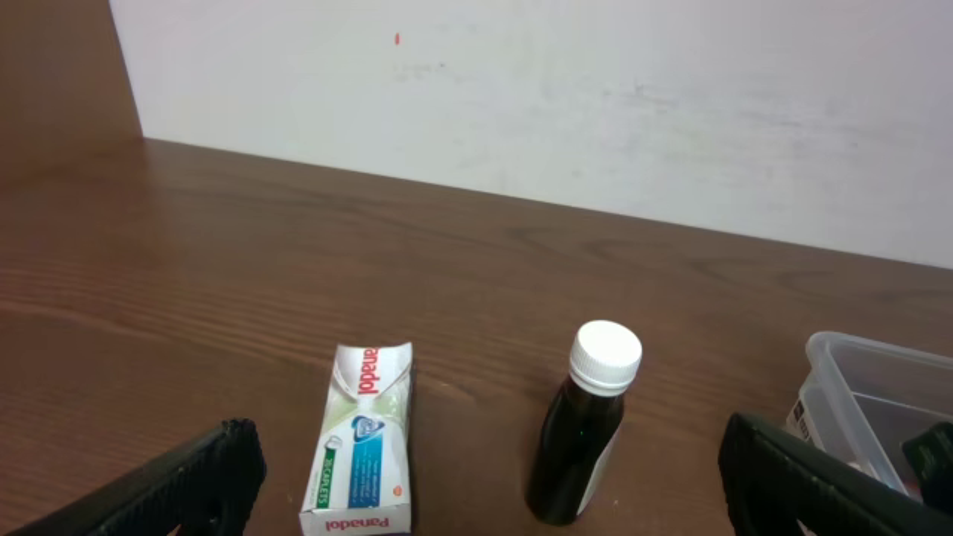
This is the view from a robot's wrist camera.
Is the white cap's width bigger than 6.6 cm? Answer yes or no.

No

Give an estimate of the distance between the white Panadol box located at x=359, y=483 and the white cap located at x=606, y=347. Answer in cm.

13.5

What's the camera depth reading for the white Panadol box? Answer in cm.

23.3

